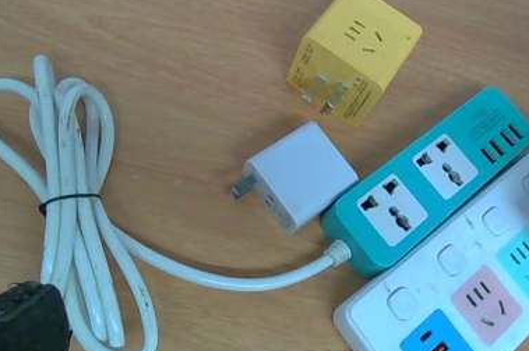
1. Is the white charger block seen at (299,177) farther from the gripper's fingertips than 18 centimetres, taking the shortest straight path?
yes
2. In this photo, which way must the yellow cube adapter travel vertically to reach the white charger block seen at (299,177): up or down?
down
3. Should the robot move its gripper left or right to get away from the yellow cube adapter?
left
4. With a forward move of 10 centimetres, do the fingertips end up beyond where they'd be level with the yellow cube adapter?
no
